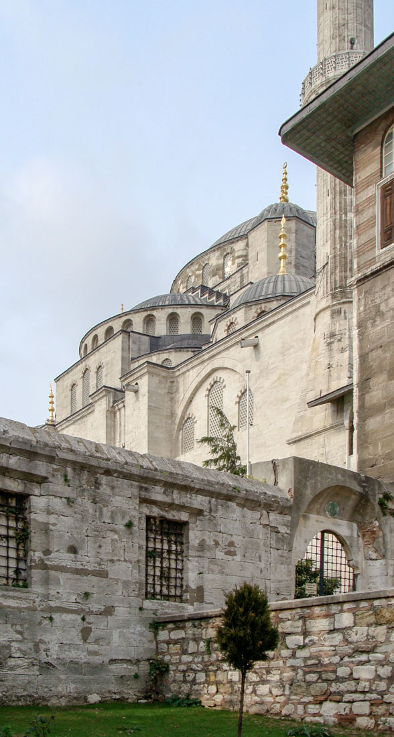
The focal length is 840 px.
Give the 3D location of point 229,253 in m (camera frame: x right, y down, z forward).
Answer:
(2.03, -7.16, 52.59)

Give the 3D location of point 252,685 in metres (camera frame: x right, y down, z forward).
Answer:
(0.56, 3.15, 8.38)

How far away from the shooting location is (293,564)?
463 inches

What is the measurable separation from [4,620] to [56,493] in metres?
1.46

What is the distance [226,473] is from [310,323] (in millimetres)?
20773

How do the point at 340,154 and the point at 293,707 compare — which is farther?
the point at 340,154

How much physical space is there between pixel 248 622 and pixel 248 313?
31.8m

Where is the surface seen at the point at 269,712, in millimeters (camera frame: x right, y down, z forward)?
(698, 3301, 8094)

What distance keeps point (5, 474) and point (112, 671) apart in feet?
8.26

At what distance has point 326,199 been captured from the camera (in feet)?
103

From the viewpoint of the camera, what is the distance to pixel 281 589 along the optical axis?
11.5 m

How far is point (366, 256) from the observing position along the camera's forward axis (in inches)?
651

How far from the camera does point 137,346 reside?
151 ft

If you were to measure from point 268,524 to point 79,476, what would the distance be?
3169 mm

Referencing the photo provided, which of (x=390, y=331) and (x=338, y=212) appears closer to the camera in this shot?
(x=390, y=331)

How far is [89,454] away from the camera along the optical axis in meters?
9.65

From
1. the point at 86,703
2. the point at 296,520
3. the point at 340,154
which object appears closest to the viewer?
the point at 86,703

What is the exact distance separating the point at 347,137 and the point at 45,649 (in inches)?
505

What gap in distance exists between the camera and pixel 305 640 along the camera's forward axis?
802 cm

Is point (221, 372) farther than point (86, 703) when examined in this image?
Yes

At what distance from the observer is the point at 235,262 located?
5159cm

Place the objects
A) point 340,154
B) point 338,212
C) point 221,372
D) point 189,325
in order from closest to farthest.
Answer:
1. point 340,154
2. point 338,212
3. point 221,372
4. point 189,325

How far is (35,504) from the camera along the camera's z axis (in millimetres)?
9125
